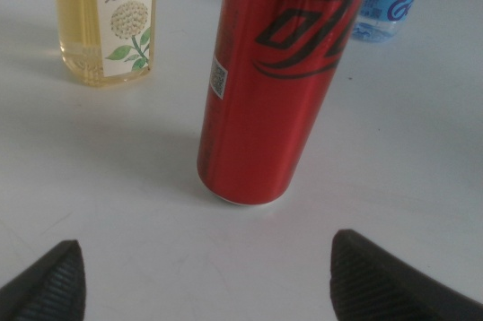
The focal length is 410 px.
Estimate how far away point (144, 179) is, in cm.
24.3
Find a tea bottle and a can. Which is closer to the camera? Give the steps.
Tea bottle: pixel (107, 45), depth ≈ 28.7 cm
Can: pixel (273, 99), depth ≈ 18.3 cm
Comparison: 18.3 < 28.7
Closer: can
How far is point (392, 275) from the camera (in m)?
0.088
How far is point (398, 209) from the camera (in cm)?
24.5
